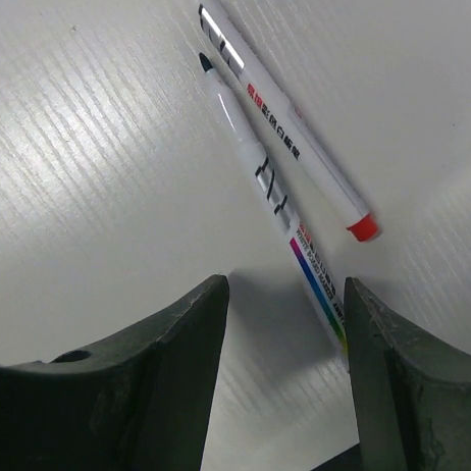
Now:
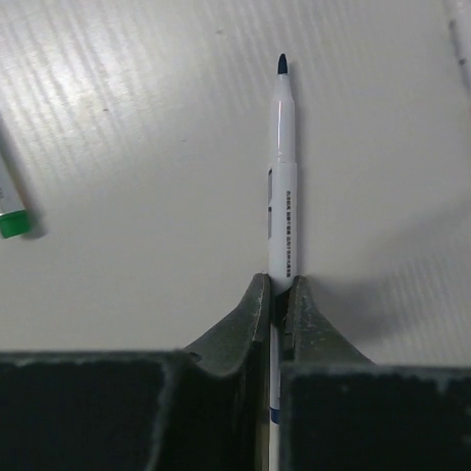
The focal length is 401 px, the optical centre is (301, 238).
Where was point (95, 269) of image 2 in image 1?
[16, 281]
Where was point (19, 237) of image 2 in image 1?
out of view
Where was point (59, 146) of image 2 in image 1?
out of view
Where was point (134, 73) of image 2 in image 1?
[3, 87]
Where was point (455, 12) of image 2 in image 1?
out of view
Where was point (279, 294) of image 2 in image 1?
on the gripper
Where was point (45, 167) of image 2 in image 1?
out of view
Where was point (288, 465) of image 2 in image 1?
on the gripper
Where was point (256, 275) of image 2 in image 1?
moved
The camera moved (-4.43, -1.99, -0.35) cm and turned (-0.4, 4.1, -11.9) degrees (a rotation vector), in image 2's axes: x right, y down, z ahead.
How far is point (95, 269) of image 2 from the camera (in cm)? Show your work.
Same point in image 1: (16, 281)
Lens distortion: small
With the camera's turn undone = (16, 281) rotated by (0.4, -4.1, 11.9) degrees = (-32, 214)
Parallax in x = -32 - 95 = -127 px
Pixels from centre = -32 - 301 = -333 px
Depth = (focal length * move right - pixels from centre * move ahead) / parallax = (401 * (-4.43) - (-333) * (-0.35)) / (-127) = (-1776.43 - 116.55) / (-127) = -1892.98 / (-127) = 14.9 cm
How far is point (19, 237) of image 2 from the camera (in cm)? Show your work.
Same point in image 1: out of view, so can't triangulate
Estimated depth ~ 14.2 cm
